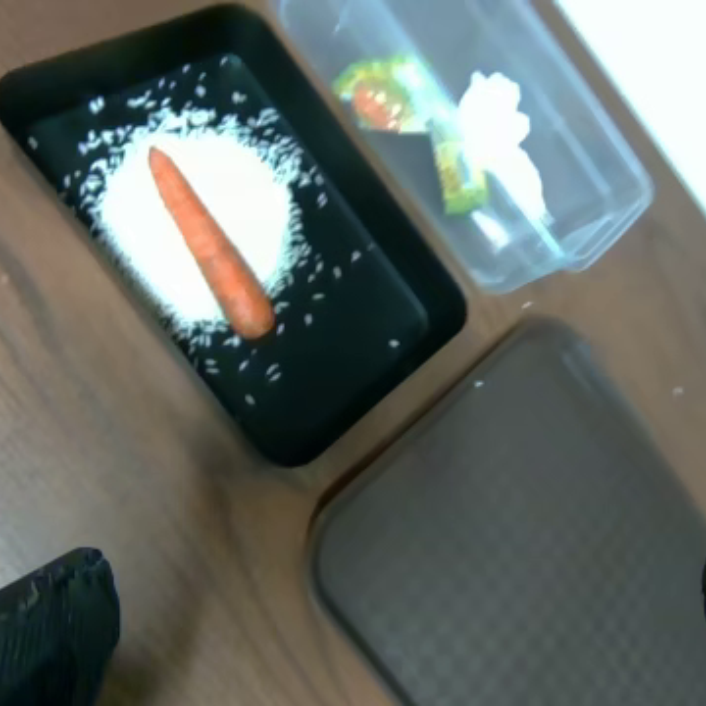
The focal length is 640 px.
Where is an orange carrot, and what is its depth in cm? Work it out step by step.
Location: (238, 293)
Endpoints: (158, 149), (262, 333)
Size in the image = sqrt((262 - 158)^2 + (333 - 149)^2) = 211 px
Real size: about 13.5 cm
Depth = focal length * real size / size in the image = 640 * 13.5 / 211 = 40.9 cm
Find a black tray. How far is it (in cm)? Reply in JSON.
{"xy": [387, 312], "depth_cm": 46.2}
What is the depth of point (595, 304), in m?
0.57
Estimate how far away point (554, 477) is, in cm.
49.8
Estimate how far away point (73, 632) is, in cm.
8.8
